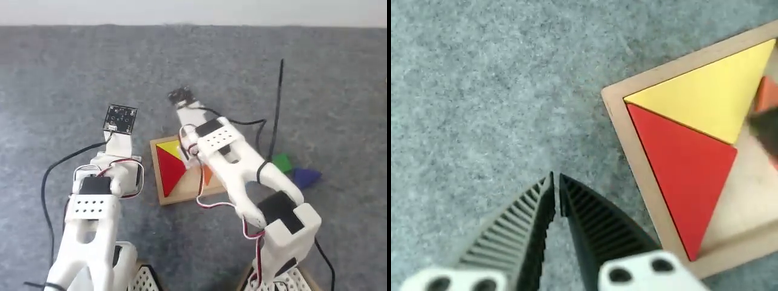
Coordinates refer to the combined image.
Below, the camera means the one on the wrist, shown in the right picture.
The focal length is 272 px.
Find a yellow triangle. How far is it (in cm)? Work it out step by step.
Pixel: (705, 100)
Endpoints: (698, 68), (728, 143)
Size in the image = sqrt((728 - 698)^2 + (143 - 68)^2) = 81 px
Actual size ≈ 4.8 cm
Distance from the camera = focal length * actual size / size in the image = 272 * 4.8 / 81 = 16.1 cm
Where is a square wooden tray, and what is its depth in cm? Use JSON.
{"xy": [639, 151], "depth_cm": 16.2}
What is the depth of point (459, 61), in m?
0.180
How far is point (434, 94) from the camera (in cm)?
17.8
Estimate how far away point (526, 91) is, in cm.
17.5
